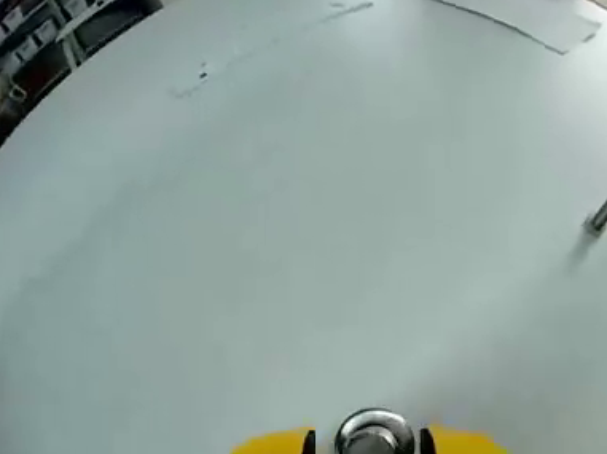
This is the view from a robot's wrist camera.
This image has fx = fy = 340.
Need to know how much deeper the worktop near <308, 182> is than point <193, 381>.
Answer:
About 5.7 centimetres
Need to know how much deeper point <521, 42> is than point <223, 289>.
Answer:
About 9.8 centimetres
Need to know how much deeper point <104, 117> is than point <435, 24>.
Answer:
About 5.9 centimetres
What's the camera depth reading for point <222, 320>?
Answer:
About 19.6 centimetres
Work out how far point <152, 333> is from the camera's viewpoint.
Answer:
About 20.4 centimetres
